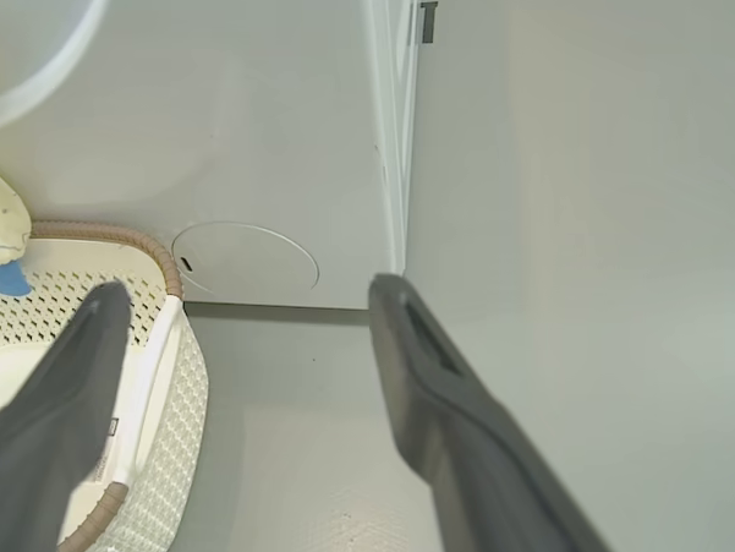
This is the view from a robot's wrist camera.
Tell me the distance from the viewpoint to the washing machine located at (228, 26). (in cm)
That's 25.7 cm.
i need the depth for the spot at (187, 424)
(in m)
0.398 m.
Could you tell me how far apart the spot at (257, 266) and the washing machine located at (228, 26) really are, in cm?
~20.5 cm
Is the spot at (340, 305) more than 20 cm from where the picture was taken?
Yep
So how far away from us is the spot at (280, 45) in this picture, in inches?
Estimated at 10.4 in.
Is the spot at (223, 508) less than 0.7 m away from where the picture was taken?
Yep
